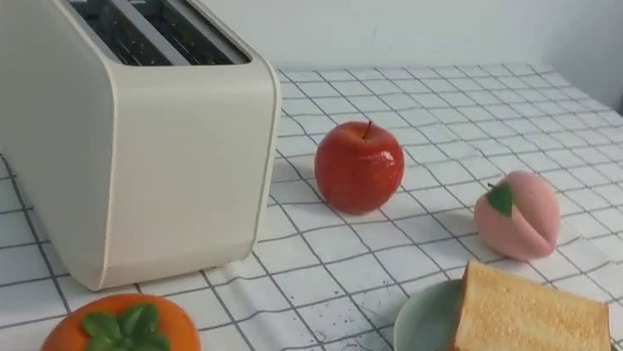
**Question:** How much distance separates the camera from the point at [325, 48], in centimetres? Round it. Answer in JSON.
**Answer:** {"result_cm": 96}

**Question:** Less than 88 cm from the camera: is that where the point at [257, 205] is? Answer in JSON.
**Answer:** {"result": true}

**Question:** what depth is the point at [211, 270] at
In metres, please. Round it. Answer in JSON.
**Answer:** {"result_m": 0.58}

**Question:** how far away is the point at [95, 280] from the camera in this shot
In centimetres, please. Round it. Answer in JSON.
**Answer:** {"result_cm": 50}

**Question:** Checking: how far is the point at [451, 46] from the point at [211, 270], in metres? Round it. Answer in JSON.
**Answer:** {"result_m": 0.61}

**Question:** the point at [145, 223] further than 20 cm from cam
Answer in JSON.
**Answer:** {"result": true}

